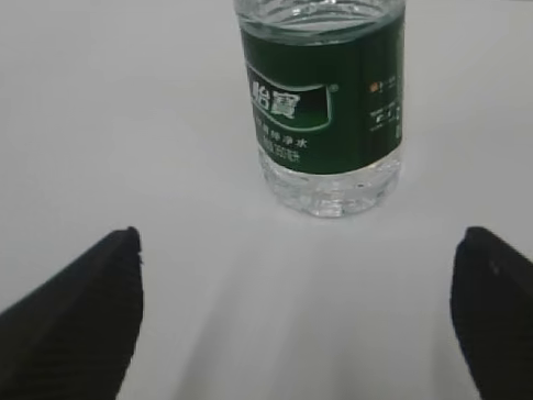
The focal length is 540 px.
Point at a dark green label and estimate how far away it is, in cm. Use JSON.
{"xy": [328, 100], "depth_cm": 18.3}
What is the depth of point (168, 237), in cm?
21.7
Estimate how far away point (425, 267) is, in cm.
19.8
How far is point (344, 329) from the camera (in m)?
0.179
